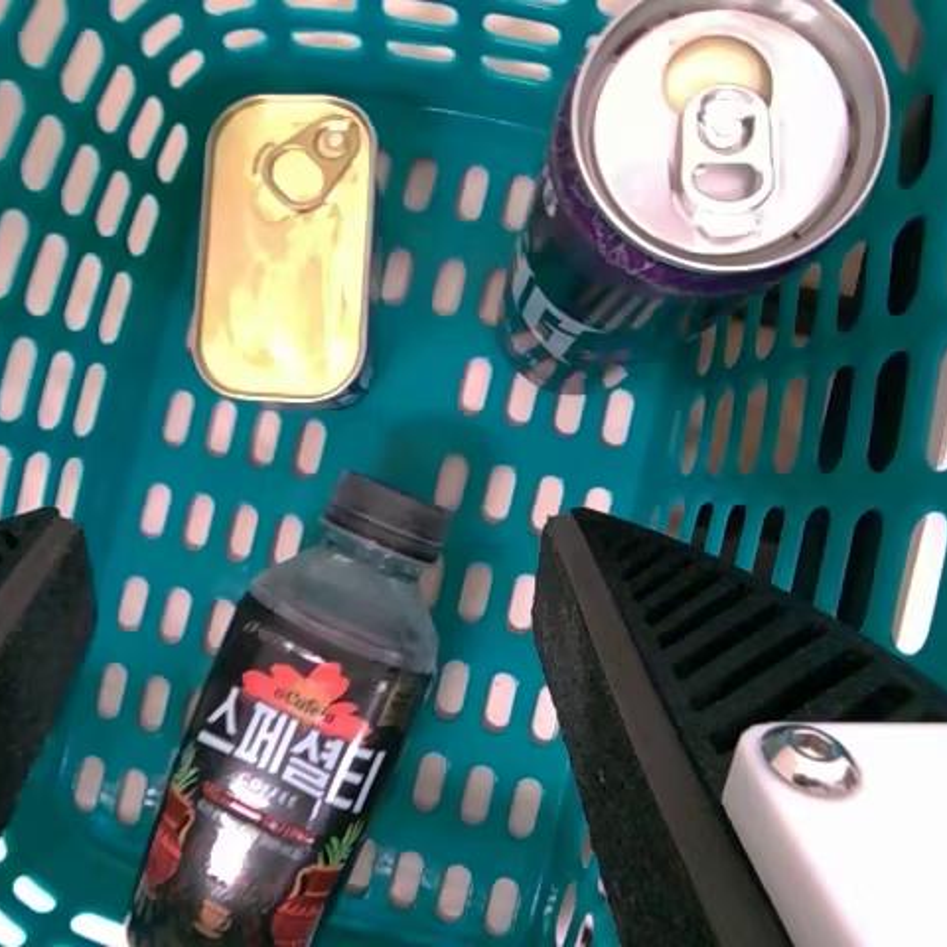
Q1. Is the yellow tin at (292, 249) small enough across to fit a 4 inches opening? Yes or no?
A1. Yes

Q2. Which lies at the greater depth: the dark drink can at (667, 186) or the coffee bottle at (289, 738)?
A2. The coffee bottle

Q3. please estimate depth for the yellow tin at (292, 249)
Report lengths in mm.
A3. 248 millimetres

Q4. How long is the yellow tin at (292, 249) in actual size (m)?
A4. 0.101 metres

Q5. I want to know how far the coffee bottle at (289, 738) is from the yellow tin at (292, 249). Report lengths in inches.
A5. 5.9 inches

